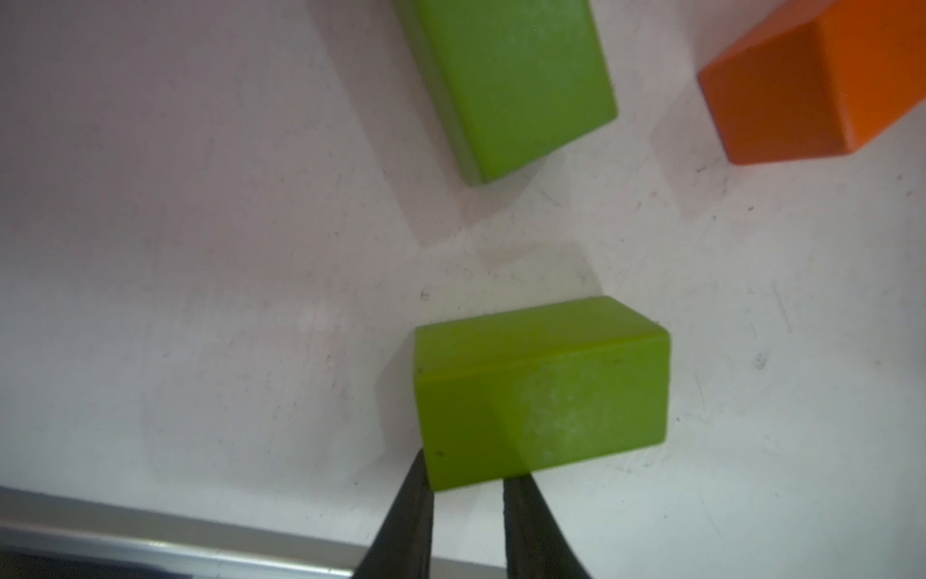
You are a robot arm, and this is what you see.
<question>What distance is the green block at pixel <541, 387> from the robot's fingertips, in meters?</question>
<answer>0.040 m</answer>
